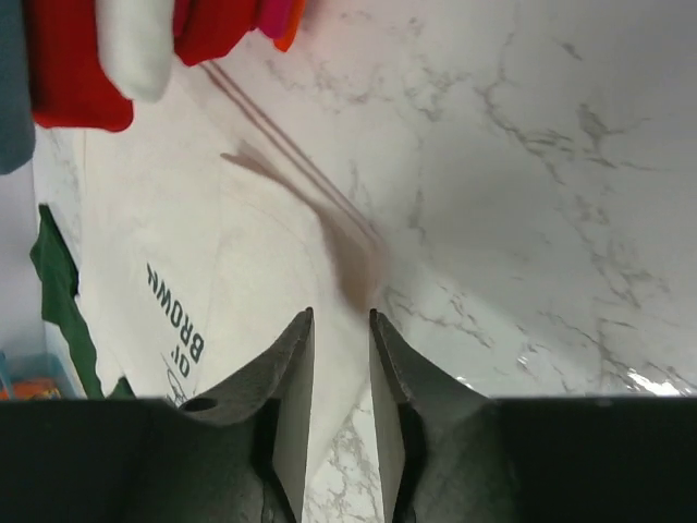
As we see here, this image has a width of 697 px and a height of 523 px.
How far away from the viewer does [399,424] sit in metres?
0.07

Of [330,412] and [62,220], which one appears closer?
[330,412]

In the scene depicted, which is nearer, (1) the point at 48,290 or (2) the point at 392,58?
(2) the point at 392,58

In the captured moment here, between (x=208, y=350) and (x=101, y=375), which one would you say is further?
(x=101, y=375)

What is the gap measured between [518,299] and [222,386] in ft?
0.34

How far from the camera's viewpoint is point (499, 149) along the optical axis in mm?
138

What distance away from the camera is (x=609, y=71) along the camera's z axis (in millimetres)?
112

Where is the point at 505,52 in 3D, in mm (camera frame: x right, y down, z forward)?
(49, -64, 129)

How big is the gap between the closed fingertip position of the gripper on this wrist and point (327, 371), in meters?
0.09

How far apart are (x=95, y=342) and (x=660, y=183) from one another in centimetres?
60.8

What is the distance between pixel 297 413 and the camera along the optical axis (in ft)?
0.34

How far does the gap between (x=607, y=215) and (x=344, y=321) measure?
0.407 ft

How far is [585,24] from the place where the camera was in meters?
0.11

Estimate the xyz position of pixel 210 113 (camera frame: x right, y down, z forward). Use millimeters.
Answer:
(-78, -86, 244)

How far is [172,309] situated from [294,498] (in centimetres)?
28.8

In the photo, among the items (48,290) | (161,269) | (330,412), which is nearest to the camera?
(330,412)

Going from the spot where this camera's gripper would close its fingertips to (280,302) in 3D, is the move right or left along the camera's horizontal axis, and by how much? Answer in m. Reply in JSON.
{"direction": "left", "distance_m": 0.036}

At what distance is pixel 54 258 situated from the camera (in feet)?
1.88

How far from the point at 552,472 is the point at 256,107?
0.713 ft

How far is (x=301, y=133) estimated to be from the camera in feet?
0.65

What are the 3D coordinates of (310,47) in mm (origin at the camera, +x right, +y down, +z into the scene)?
(-15, -93, 182)

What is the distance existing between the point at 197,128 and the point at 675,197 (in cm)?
23.8

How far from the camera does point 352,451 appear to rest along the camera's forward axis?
9.13 inches

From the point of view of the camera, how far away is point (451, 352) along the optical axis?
6.70 inches

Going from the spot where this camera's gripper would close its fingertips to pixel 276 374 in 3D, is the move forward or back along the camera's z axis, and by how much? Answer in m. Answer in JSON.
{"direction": "back", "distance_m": 0.059}

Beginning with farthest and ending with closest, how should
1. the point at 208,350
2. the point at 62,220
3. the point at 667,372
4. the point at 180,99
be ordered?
the point at 62,220 → the point at 208,350 → the point at 180,99 → the point at 667,372

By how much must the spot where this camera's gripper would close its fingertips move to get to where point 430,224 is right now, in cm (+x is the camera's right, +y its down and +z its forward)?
(3.4, -3.5, 1.4)
